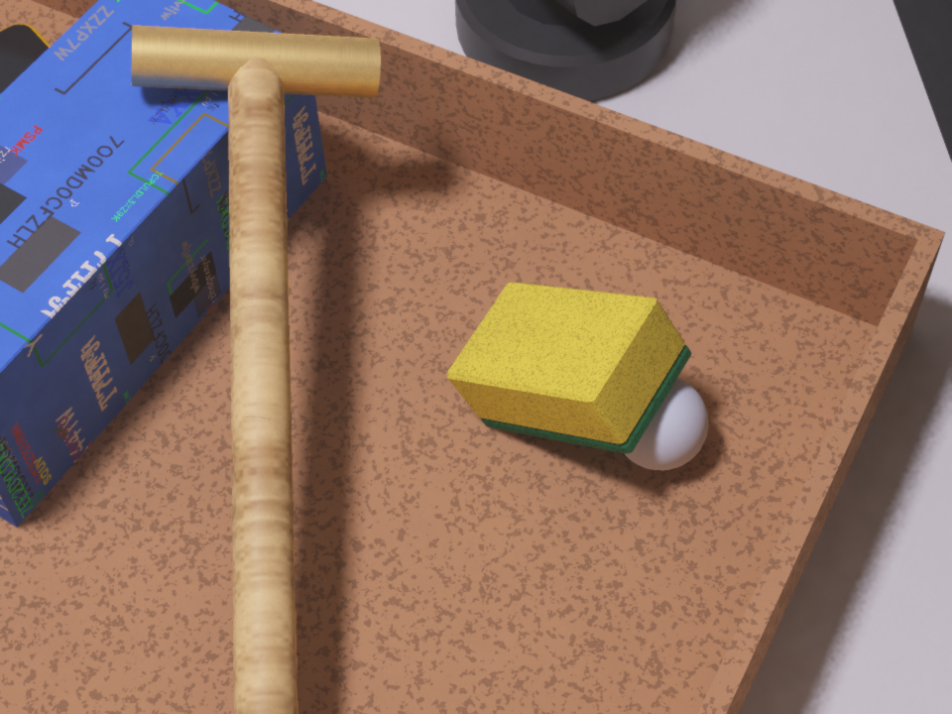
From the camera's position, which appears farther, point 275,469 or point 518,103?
point 518,103

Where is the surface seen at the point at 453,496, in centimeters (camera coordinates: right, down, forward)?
(-1.0, 6.3, 77.4)

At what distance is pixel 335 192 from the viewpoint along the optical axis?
2.861ft

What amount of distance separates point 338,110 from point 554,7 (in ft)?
0.407

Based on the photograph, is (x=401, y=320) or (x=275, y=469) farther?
(x=401, y=320)

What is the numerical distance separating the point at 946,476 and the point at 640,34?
0.910 ft

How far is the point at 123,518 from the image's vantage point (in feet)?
2.531

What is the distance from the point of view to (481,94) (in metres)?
0.826

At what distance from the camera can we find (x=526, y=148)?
0.842m

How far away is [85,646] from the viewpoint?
73.8 cm

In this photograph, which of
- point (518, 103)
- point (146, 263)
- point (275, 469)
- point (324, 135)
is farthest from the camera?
point (324, 135)

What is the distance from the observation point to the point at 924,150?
0.884 m

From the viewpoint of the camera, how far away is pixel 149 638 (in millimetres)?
739

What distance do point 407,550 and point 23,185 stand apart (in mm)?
233

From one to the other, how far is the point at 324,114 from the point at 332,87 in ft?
0.420

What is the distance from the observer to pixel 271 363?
0.711m

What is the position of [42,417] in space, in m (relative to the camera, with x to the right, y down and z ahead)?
(-0.189, 0.027, 0.744)
